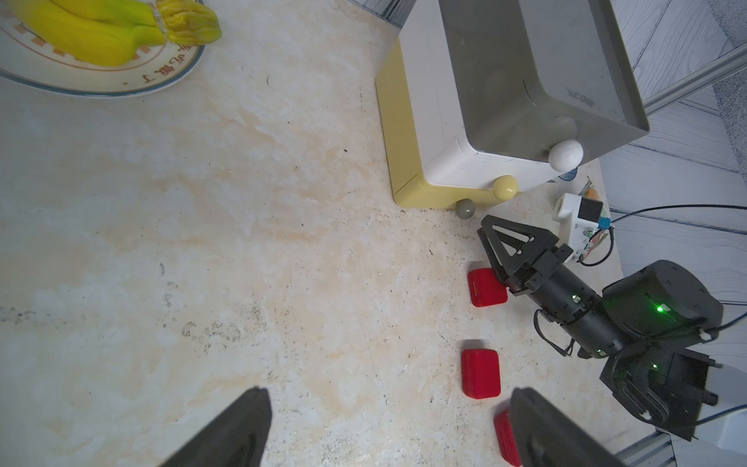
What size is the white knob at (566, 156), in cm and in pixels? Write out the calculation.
Actual size ≈ 2.7 cm
Endpoints: (560, 142), (572, 169)
Size in the image = sqrt((572 - 560)^2 + (169 - 142)^2) = 30 px
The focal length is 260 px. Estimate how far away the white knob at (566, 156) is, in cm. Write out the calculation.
Depth = focal length * actual size / size in the image = 260 * 2.7 / 30 = 23.4 cm
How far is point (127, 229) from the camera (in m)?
0.230
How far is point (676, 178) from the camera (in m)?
0.609
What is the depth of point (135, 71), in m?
0.245
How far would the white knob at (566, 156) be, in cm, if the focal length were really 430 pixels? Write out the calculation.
Depth = focal length * actual size / size in the image = 430 * 2.7 / 30 = 38.7 cm
